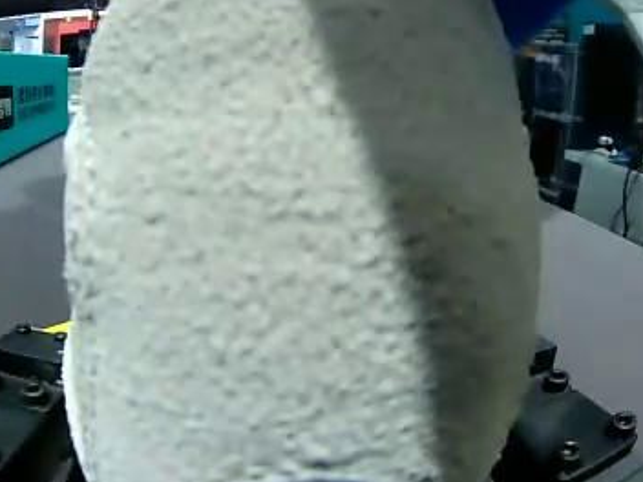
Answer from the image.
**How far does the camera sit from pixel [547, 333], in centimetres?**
17

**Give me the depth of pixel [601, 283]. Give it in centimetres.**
21

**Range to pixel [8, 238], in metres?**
0.20

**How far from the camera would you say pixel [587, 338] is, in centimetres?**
16

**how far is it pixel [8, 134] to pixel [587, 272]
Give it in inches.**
24

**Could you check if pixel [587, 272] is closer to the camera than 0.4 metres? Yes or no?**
yes

